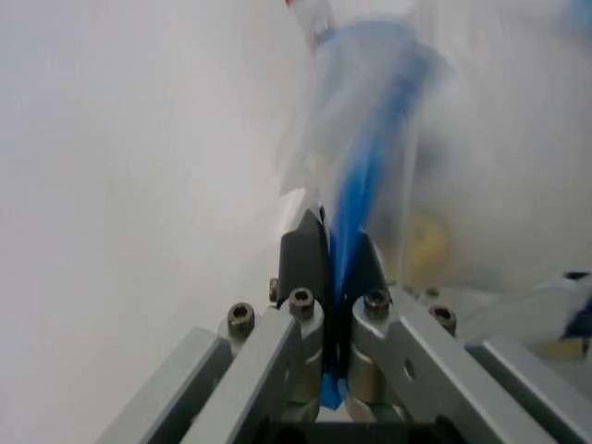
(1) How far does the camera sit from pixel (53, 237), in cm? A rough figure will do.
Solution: 34cm.
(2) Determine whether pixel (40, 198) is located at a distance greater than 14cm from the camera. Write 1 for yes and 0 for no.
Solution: 1
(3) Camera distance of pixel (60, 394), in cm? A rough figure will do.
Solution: 37cm.
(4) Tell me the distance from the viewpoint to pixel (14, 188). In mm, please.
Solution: 322mm.
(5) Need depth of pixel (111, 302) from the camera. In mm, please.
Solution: 363mm.
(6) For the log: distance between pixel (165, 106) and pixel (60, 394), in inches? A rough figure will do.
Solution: 12in.
